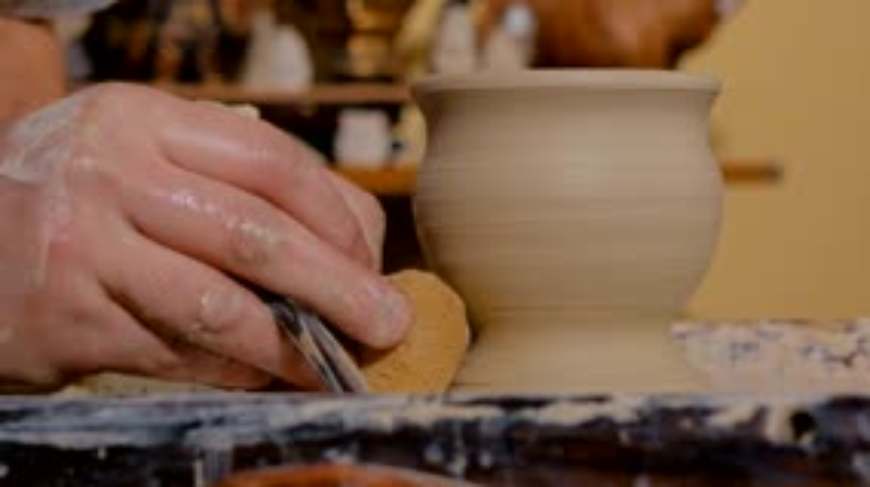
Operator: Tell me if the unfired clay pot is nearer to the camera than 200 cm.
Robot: yes
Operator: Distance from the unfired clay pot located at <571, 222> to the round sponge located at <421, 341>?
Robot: Measured in 3D, the distance from the round sponge located at <421, 341> to the unfired clay pot located at <571, 222> is 7.1 cm.
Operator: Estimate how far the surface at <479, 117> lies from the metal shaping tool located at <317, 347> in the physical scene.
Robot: The actual distance between the metal shaping tool located at <317, 347> and the surface at <479, 117> is close to 13.6 cm.
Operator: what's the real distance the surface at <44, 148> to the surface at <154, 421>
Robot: The segment joining the surface at <44, 148> and the surface at <154, 421> has a length of 16.5 cm.
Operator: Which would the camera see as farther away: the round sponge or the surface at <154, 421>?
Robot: Of the round sponge and the surface at <154, 421>, the more distant from the viewpoint is the round sponge.
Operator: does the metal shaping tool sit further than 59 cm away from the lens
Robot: yes
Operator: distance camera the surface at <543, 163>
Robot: The surface at <543, 163> has a depth from the camera of 116.5 cm.
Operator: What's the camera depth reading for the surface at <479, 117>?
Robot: The depth of the surface at <479, 117> is 118.2 cm.
